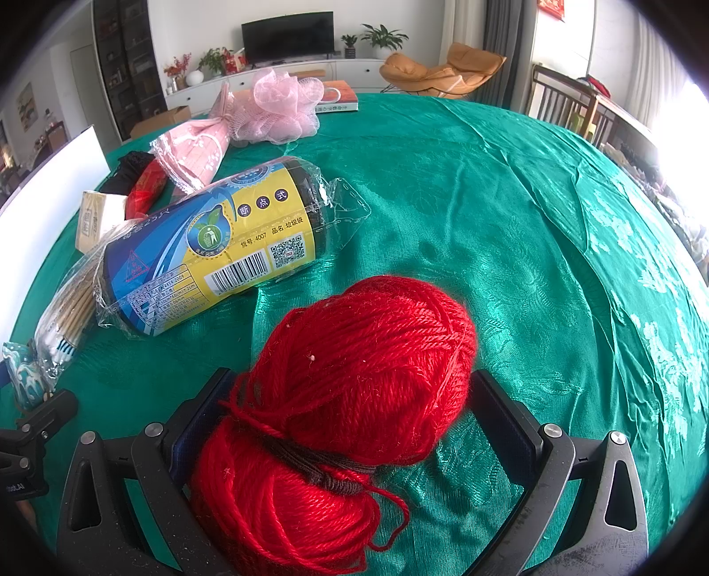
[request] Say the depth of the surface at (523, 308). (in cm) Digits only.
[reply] 12.9
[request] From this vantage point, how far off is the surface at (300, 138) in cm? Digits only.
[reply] 25.9
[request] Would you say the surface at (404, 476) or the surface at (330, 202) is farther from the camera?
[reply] surface at (330, 202)
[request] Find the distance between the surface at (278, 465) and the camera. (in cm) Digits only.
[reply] 6.5
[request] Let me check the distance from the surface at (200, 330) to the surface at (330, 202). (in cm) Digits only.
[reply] 9.0
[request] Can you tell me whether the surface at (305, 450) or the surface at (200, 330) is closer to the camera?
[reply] surface at (305, 450)
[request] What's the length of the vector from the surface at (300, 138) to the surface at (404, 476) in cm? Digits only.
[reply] 30.3
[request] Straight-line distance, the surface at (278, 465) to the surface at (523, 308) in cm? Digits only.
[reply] 13.9
